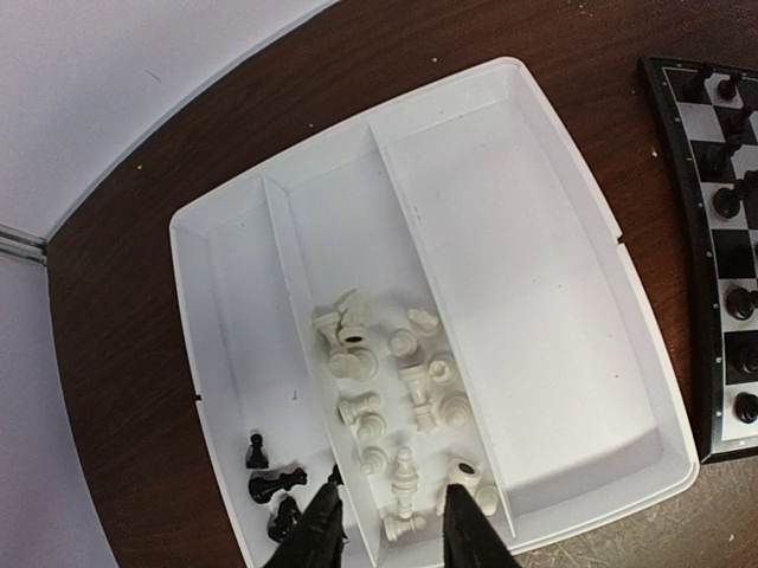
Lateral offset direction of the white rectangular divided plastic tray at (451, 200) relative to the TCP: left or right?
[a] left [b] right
[b]
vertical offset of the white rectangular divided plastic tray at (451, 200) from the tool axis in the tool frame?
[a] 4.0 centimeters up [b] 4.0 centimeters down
[a]
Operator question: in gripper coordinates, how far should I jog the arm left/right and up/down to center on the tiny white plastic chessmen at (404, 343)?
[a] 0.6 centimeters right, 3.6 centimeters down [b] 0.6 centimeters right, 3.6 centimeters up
[a]
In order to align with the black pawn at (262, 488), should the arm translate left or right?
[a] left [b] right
[a]
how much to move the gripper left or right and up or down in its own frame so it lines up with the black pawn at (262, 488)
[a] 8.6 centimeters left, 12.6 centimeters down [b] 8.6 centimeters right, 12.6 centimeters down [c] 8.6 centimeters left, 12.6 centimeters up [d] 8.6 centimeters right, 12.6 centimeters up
[a]
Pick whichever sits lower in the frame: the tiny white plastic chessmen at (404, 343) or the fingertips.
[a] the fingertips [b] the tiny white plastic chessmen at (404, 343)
[a]
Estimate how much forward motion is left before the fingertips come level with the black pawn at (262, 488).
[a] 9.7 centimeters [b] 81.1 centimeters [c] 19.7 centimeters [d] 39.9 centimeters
[a]
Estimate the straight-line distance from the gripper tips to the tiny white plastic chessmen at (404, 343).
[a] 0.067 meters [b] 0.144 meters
[b]
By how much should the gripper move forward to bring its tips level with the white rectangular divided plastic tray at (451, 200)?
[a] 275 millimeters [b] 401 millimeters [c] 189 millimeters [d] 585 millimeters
[c]
